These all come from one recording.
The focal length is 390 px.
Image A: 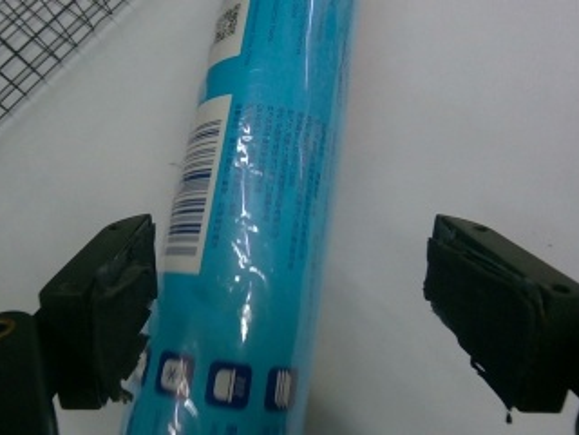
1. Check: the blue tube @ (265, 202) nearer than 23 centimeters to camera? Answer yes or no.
yes
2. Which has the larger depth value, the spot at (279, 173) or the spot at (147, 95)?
the spot at (147, 95)
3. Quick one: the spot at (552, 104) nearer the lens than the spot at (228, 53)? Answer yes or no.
no
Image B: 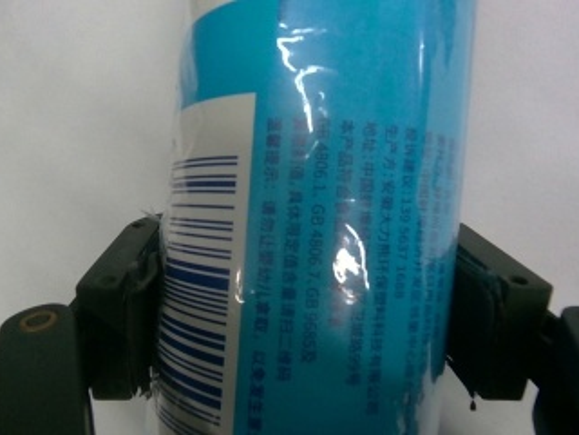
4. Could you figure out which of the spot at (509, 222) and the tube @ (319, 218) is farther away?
the spot at (509, 222)
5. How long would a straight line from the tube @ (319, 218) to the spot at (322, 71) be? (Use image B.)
1.8 centimeters
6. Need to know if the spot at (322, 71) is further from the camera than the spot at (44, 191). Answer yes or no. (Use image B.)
no
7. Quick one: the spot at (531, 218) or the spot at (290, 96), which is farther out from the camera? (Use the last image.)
the spot at (531, 218)
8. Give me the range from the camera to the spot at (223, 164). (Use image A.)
11.9 centimeters
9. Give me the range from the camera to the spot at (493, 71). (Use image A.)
18.9 centimeters
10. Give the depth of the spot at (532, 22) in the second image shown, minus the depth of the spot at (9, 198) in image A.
-7.6 centimeters
